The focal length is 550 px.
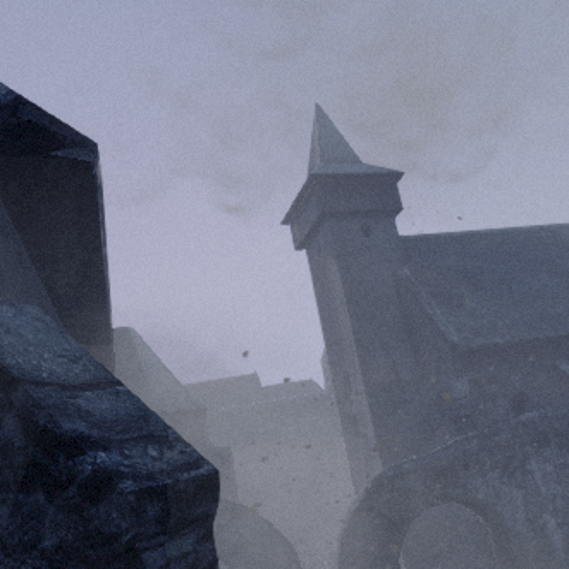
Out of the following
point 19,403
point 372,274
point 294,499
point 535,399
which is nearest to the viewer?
point 19,403

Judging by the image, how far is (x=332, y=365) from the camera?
923 inches

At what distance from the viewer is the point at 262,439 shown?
137ft

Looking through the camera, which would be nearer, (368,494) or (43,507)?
(43,507)

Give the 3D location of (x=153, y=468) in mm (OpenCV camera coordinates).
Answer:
(-586, 843, 2498)

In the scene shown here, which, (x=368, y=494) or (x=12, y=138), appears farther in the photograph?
(x=368, y=494)

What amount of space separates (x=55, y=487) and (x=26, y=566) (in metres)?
0.37

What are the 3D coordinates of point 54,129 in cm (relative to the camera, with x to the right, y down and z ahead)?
(-148, -99, 370)

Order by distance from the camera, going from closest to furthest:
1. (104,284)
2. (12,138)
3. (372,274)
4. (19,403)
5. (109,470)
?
(109,470), (19,403), (12,138), (104,284), (372,274)

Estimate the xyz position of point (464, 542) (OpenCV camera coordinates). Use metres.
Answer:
(6.53, 9.33, 19.05)

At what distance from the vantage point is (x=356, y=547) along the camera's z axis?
1270 centimetres

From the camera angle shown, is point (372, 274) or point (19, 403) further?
point (372, 274)

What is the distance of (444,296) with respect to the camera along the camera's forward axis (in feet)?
70.4

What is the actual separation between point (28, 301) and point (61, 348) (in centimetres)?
203

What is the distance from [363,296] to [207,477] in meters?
19.3

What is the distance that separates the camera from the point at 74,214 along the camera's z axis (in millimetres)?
4418

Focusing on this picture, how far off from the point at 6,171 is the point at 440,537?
19.6 metres

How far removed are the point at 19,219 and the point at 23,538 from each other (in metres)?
2.89

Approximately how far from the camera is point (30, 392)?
2552 mm

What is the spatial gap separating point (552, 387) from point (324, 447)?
24.2m

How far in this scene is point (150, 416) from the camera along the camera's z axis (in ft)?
9.77

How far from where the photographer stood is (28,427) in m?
2.52

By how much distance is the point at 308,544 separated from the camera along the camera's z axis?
2799 cm
